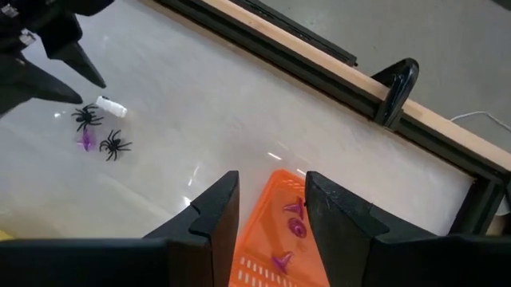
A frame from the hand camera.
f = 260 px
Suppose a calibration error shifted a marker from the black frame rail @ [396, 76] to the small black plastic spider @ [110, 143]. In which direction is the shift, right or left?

left

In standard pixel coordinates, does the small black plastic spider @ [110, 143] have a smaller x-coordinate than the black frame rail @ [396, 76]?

yes

